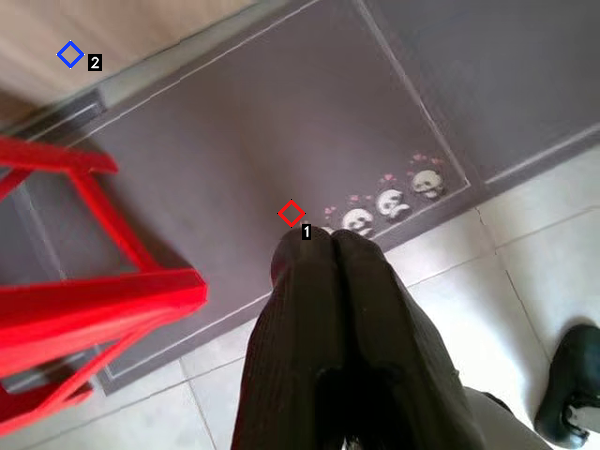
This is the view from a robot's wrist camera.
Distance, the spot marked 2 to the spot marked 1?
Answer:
approximately 41.1 centimeters
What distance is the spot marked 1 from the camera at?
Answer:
approximately 64.1 centimeters
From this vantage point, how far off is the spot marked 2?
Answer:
approximately 56.6 centimeters
